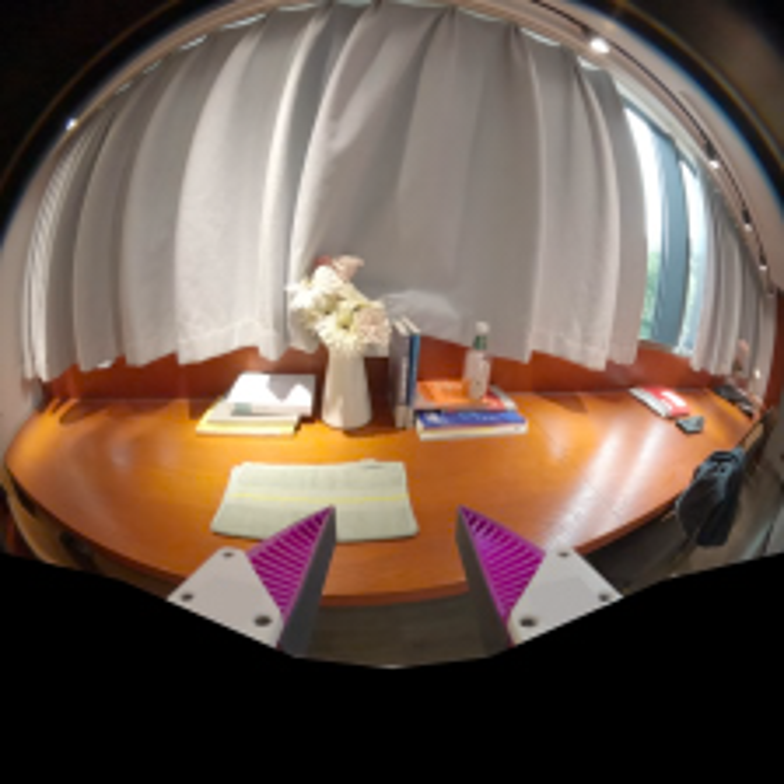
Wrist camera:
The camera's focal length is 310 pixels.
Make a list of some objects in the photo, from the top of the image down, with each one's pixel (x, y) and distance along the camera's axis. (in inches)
1. white flower bouquet: [323, 302]; 23.5 in
2. book: [400, 337]; 26.8 in
3. clear spray bottle: [477, 362]; 29.6 in
4. book: [253, 390]; 29.4 in
5. book: [428, 393]; 32.6 in
6. white vase: [344, 397]; 28.4 in
7. book: [218, 418]; 27.5 in
8. book: [435, 425]; 28.9 in

